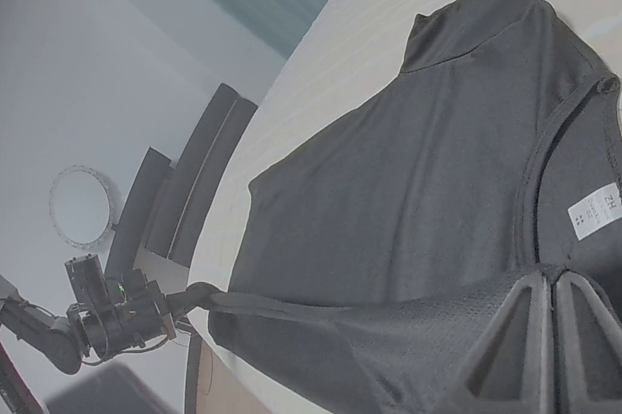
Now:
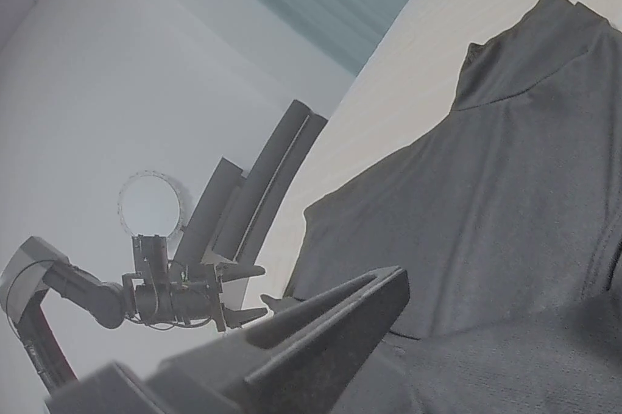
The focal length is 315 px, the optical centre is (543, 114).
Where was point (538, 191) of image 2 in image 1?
[481, 126]
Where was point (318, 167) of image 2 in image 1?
[258, 143]
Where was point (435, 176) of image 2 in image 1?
[387, 128]
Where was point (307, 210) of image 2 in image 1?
[252, 184]
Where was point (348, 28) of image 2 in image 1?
[279, 7]
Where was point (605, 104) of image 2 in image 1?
[534, 57]
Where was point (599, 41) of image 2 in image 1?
[531, 10]
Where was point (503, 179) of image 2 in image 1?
[451, 121]
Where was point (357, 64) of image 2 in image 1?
[287, 44]
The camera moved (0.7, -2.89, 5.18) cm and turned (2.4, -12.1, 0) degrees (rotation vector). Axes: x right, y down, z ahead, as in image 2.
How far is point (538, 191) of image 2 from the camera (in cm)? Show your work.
In image 1: (481, 126)
Lens distortion: small
Without the rotation = (481, 126) rotated by (-2.4, 12.1, 0) degrees = (548, 139)
Disparity in y = 139 - 191 = -52 px
Pixels from centre = 139 - 114 = 25 px
Depth = (focal length * move down - pixels from centre * move ahead) / disparity = (315 * (-2.89) - 25 * 5.18) / (-52) = (-910.35 - 129.5) / (-52) = -1039.85 / (-52) = 20.0 cm
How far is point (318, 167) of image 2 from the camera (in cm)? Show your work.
In image 1: (258, 143)
Lens distortion: too large to triangulate
Estimated depth ≈ 65.7 cm
